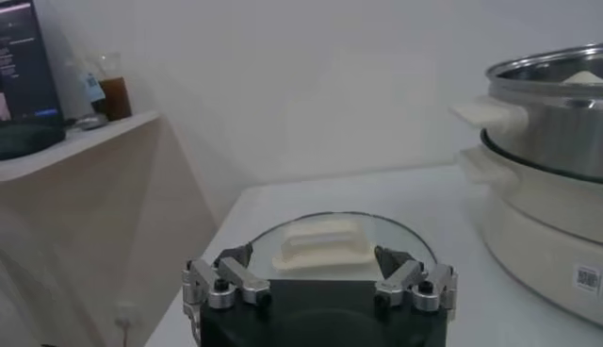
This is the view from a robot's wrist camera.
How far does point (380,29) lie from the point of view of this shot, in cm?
~56.3 centimeters
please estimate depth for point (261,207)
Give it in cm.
~60.2 centimeters
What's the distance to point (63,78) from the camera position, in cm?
~68.4 centimeters
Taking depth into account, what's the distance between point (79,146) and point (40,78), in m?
~0.298 meters
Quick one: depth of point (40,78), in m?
~0.659 meters
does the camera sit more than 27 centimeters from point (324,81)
yes
